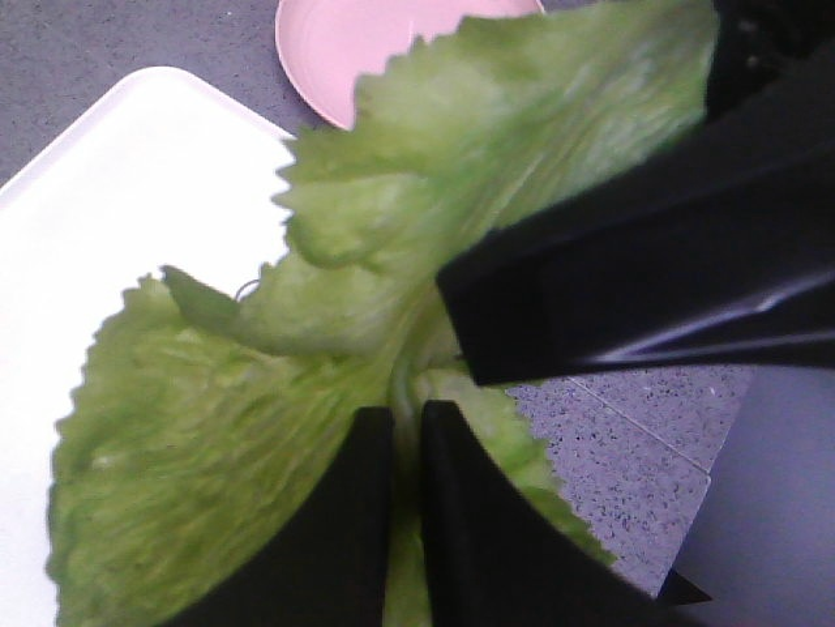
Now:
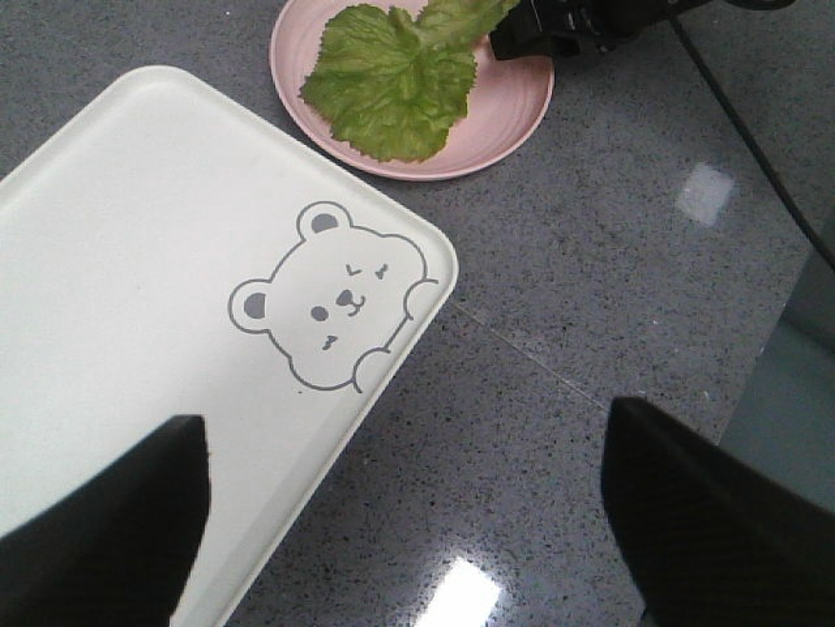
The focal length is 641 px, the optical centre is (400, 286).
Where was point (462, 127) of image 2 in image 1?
hidden
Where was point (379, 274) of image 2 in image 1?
hidden
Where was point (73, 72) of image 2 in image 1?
[76, 74]
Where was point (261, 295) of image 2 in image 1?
hidden
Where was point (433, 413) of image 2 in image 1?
hidden
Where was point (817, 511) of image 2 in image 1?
on the gripper
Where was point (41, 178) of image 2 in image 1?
[44, 180]
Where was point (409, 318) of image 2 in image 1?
hidden
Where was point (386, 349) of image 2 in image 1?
hidden
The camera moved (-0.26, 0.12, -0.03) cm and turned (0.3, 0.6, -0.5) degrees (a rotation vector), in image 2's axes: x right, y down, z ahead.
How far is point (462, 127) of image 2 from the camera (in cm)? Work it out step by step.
In image 1: hidden, so can't triangulate
Depth ~ 45.8 cm
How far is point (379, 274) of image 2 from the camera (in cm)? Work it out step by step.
In image 1: hidden, so can't triangulate
Depth ~ 40.8 cm
